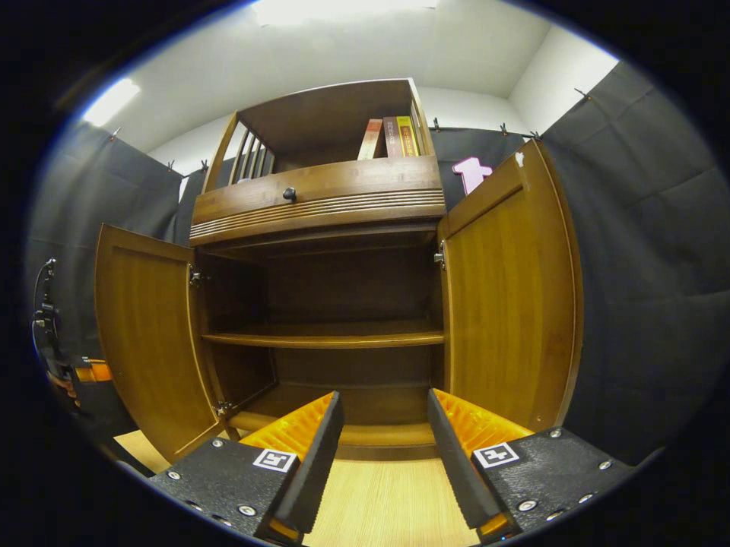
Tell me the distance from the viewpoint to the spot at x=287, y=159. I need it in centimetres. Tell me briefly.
The spot at x=287, y=159 has a depth from the camera of 93.4cm.
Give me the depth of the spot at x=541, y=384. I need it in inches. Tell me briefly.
In camera coordinates, the spot at x=541, y=384 has a depth of 5.5in.
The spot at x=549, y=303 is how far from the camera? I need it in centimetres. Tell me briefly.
Along the camera's viewing axis, the spot at x=549, y=303 is 14.4cm out.
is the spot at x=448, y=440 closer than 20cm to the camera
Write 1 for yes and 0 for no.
1
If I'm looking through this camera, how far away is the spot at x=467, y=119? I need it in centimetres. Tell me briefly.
The spot at x=467, y=119 appears at a camera distance of 133.5cm.
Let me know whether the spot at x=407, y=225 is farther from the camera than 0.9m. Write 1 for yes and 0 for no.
0
